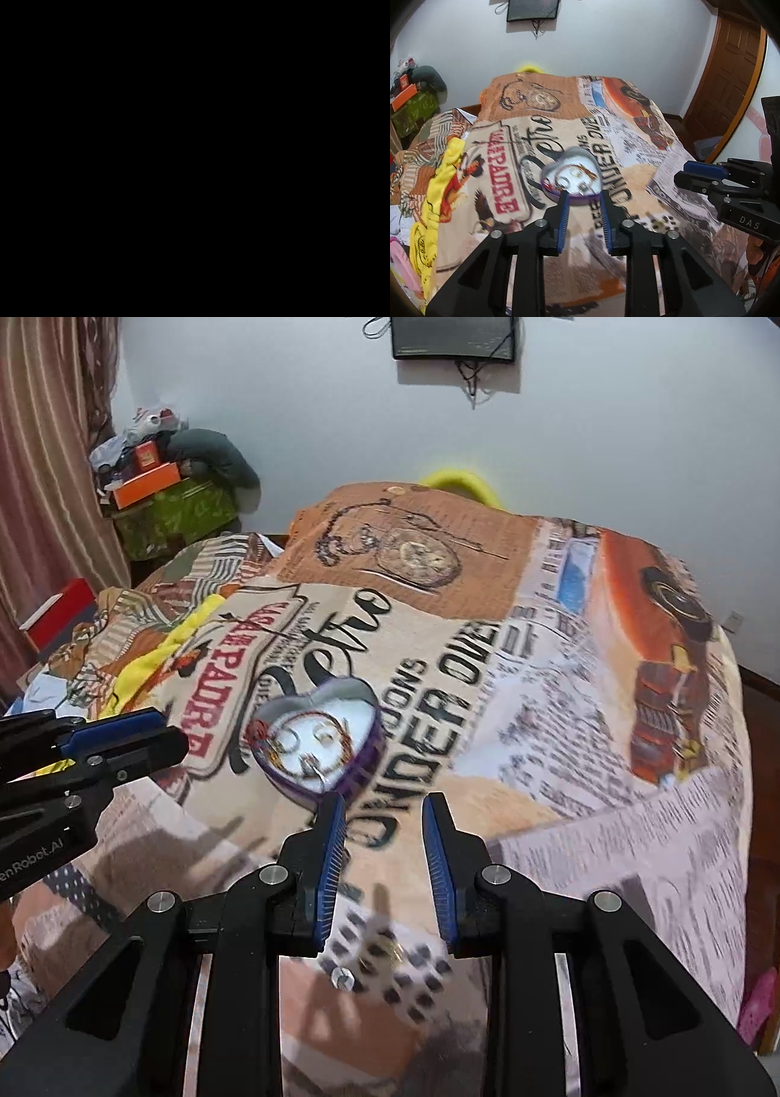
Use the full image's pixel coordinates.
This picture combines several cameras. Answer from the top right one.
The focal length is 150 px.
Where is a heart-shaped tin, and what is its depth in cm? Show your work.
Pixel: (571, 179)
Edge pixels: (541, 174), (602, 176)
Span in pixels = sqrt((602 - 541)^2 + (176 - 174)^2) = 61 px
Actual span ≈ 9.8 cm
Depth = focal length * actual span / span in pixels = 150 * 9.8 / 61 = 24.1 cm
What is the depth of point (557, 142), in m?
0.306
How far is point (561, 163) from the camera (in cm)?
25.4
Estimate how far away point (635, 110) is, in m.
0.598
